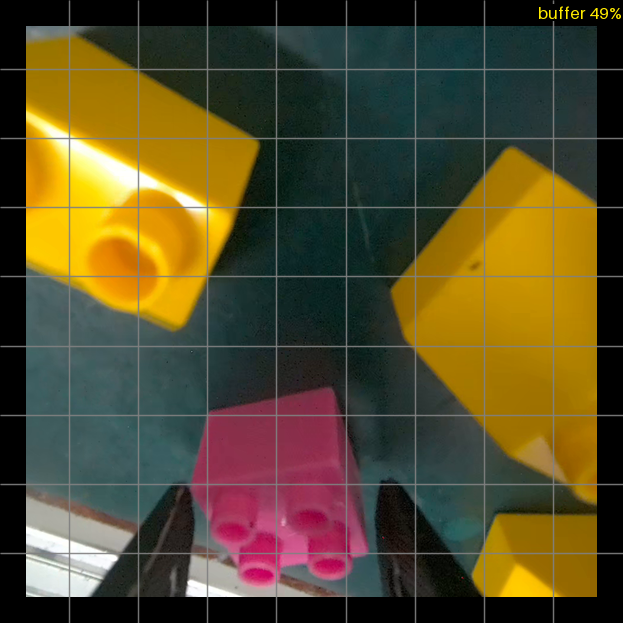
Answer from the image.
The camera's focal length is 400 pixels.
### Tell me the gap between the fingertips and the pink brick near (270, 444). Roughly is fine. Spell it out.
Two centimetres.

